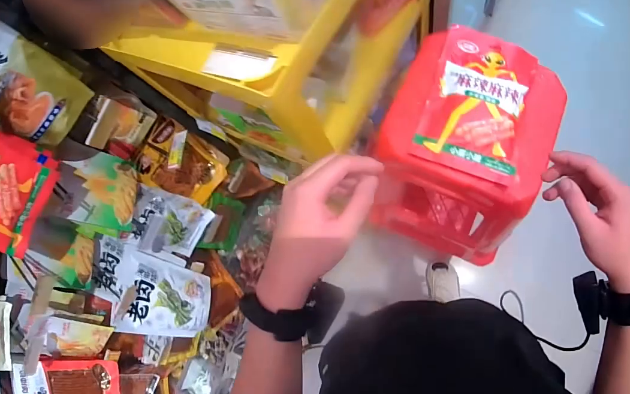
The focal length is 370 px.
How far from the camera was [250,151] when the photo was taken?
36.31 inches

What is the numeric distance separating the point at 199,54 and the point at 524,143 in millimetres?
503

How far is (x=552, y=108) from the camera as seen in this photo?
535mm

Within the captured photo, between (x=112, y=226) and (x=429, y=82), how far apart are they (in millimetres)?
716

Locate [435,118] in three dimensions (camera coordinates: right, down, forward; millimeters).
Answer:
(192, -132, 571)

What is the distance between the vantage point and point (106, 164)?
2.425ft

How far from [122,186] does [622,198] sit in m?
0.878

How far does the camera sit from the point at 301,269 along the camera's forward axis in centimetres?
34.6

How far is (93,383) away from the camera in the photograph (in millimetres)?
688

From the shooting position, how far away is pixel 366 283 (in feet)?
5.090

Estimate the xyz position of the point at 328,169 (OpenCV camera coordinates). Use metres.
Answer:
(0.012, -0.026, 0.347)

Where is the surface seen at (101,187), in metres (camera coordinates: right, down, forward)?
(-0.480, -0.032, 0.722)

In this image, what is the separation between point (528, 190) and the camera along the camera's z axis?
53.1 cm

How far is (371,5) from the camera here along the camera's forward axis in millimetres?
615

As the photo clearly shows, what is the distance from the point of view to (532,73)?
548mm
